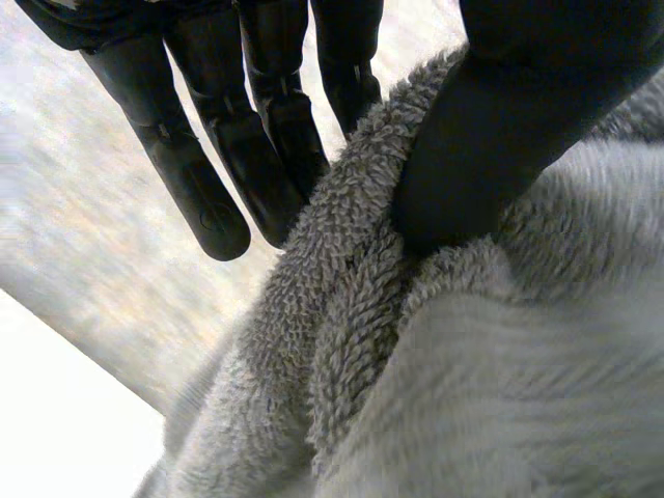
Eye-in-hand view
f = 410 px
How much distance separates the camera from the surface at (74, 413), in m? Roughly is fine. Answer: 0.36 m.
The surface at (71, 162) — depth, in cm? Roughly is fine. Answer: 40 cm.
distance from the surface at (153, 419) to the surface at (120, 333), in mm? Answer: 96 mm.
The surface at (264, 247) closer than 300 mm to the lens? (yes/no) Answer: No.
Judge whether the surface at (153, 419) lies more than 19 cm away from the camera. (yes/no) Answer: Yes.
